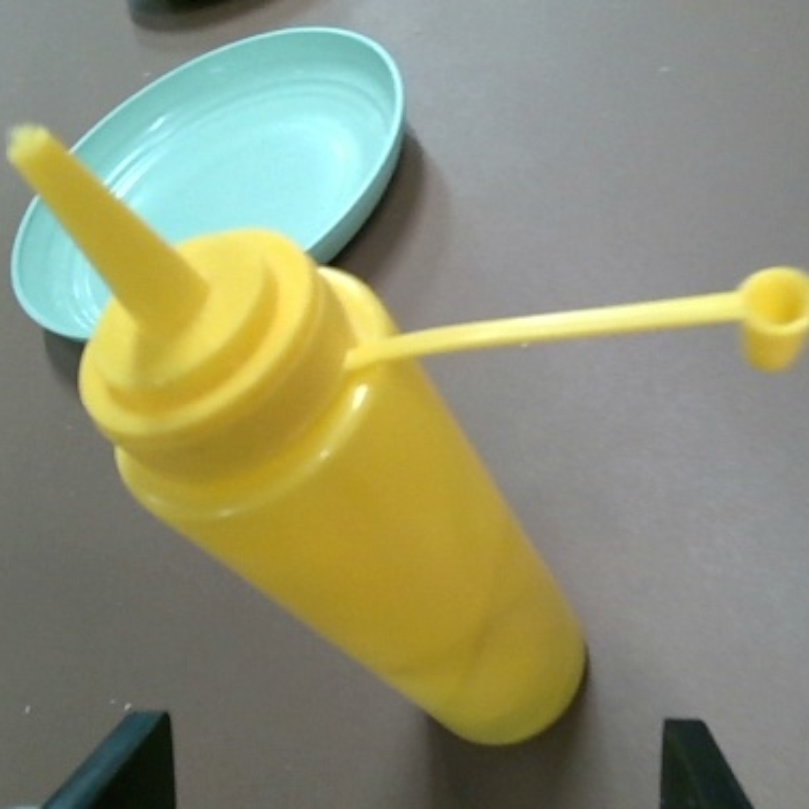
**Question:** side-to-side offset of the plate seen at (x=276, y=130) from fingertips
**Answer:** left by 88 mm

**Question:** The bottle seen at (x=330, y=478) sideways from the fingers: how far?
**Answer:** left by 10 mm

**Question:** how far is the plate seen at (x=276, y=130) in front of gripper along the direction its pointing
**Answer:** around 270 mm

